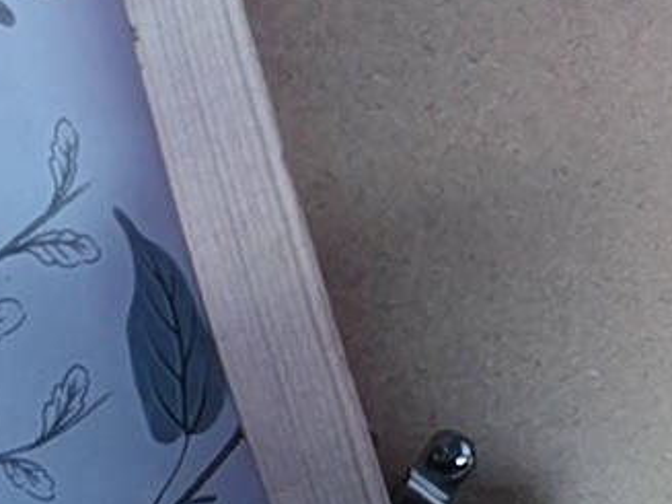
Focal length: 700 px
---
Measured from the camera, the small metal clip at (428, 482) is 10.0 centimeters away.
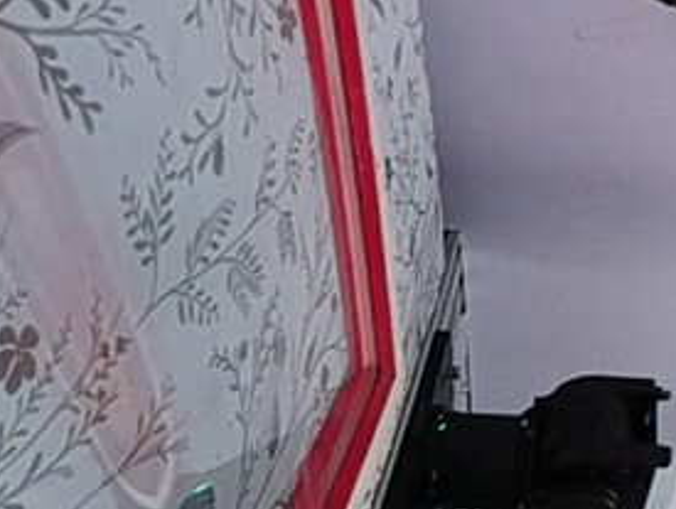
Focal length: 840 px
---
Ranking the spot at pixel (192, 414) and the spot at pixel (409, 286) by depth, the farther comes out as the spot at pixel (409, 286).
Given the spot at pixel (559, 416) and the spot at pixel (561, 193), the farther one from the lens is the spot at pixel (561, 193).
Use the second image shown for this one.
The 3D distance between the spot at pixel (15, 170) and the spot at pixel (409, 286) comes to 36.9 centimeters.
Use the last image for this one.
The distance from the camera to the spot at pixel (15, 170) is 14.7 centimeters.
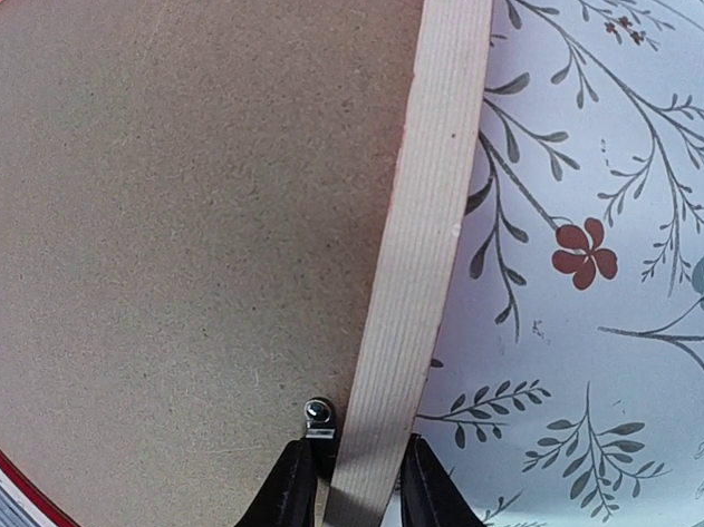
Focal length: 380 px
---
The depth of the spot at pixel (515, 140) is 8.7 centimeters.
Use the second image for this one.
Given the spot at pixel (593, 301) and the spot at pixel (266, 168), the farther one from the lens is the spot at pixel (593, 301).
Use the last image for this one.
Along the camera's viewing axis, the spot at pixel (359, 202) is 9.1 centimeters out.
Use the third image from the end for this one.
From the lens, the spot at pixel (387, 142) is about 10.2 centimeters away.
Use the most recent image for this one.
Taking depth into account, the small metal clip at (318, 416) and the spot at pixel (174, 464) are 6.2 centimeters apart.
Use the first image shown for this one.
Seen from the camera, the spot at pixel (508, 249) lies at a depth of 10.5 centimeters.
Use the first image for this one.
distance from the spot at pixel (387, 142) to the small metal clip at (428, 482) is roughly 5.1 centimeters
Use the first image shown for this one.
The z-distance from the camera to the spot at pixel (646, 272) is 10.8 centimeters.
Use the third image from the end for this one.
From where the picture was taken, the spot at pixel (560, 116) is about 10.7 centimeters away.
